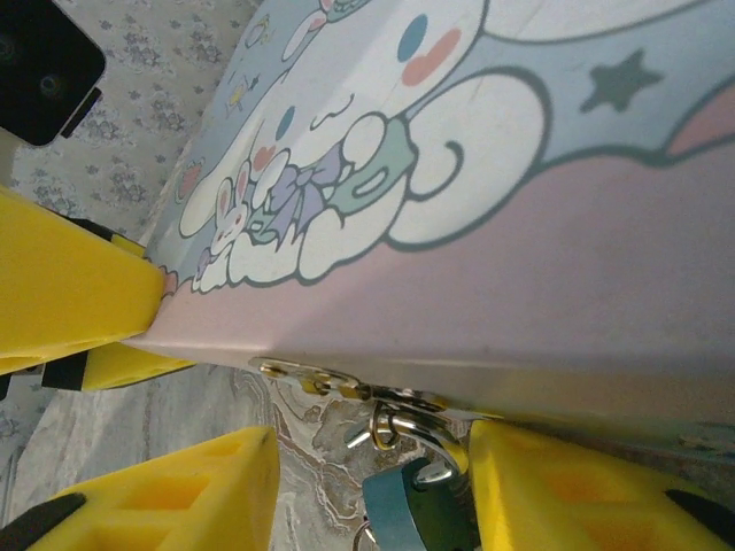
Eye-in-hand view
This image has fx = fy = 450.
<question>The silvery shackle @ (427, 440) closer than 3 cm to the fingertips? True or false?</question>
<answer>true</answer>
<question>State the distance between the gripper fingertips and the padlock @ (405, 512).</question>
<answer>My estimate: 1.7 cm.</answer>
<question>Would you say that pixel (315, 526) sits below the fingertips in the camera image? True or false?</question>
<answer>True.</answer>
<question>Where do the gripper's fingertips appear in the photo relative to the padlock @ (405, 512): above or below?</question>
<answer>The gripper's fingertips appear above the padlock @ (405, 512) in the photo.</answer>
